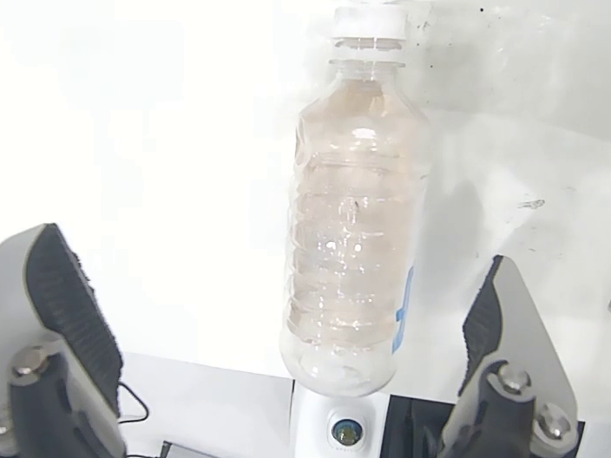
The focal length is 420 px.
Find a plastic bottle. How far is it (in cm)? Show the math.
Position in the image: (355, 229)
Endpoints: (335, 395), (379, 6)
Size in the image = √((379 - 335)² + (395 - 6)²) = 391 px
Physical size ≈ 17.7 cm
Distance from the camera = focal length · physical size / size in the image = 420 · 17.7 / 391 = 19.0 cm
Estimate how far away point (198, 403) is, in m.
1.212
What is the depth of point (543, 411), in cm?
8.3
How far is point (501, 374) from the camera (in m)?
0.084
